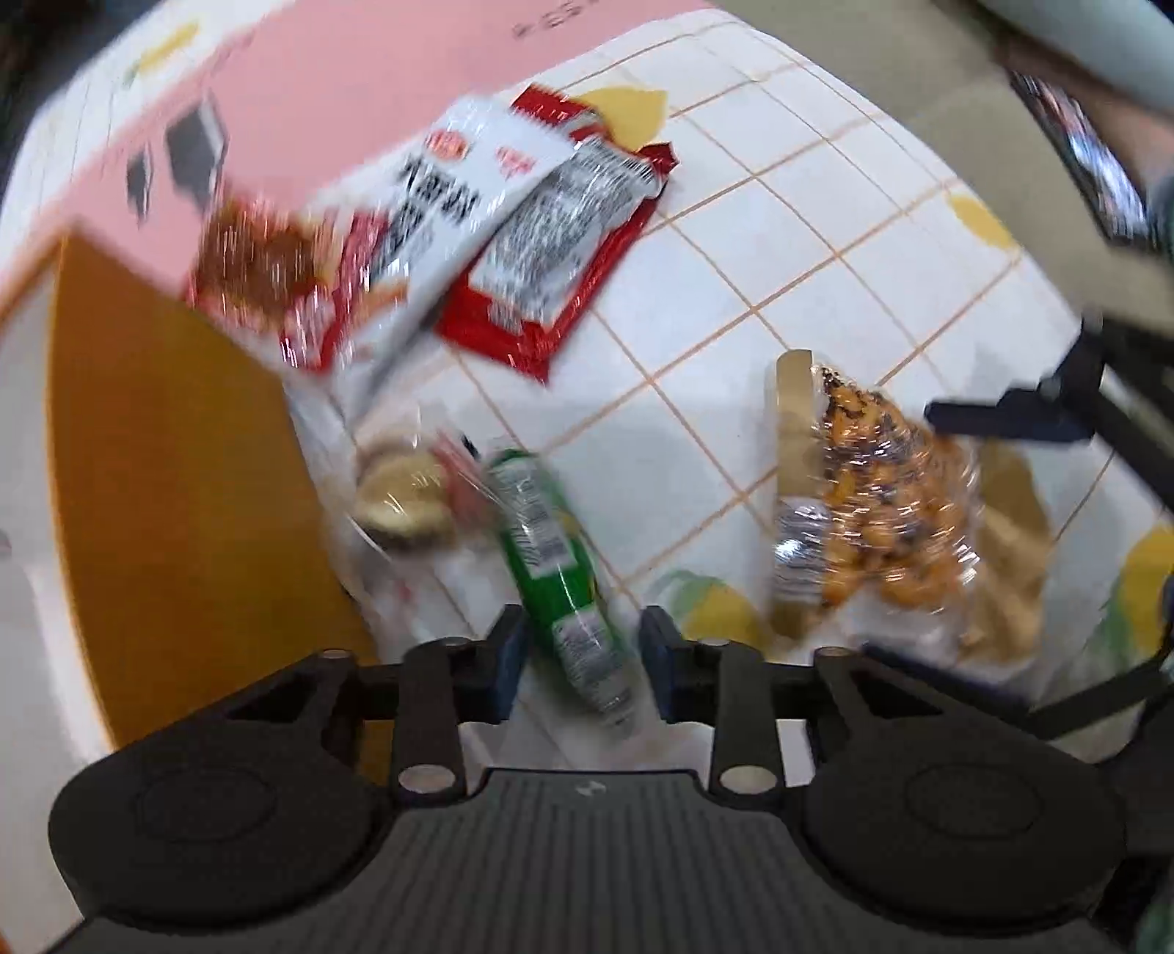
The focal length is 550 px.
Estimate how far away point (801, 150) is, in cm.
18.7
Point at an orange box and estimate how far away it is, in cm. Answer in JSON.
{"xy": [169, 529], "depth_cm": 8.2}
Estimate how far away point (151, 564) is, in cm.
7.3
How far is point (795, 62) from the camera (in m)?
0.197
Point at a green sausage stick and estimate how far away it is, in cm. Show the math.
Pixel: (558, 580)
Edge pixels: (508, 449), (610, 722)
Size in the image = sqrt((610 - 508)^2 + (722 - 449)^2) = 291 px
Real size ≈ 8.4 cm
Depth = focal length * real size / size in the image = 550 * 8.4 / 291 = 15.9 cm
